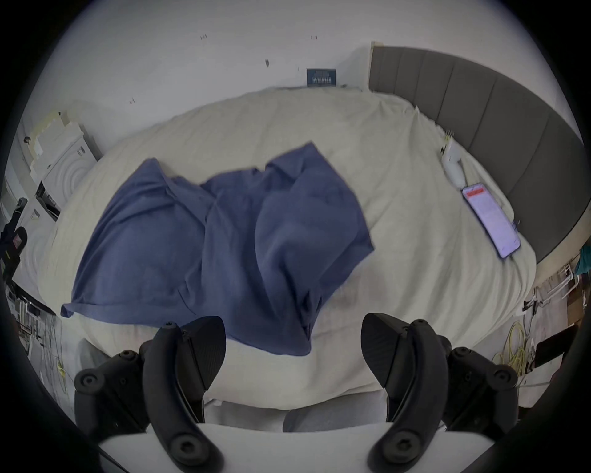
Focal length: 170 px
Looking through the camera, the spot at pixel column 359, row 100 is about 48.3cm away.
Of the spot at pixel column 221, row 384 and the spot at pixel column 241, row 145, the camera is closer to the spot at pixel column 221, row 384.
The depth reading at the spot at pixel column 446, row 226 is 19.5cm.
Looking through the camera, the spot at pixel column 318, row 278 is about 18.2cm away.
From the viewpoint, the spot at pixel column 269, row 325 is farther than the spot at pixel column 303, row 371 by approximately 2.9cm.
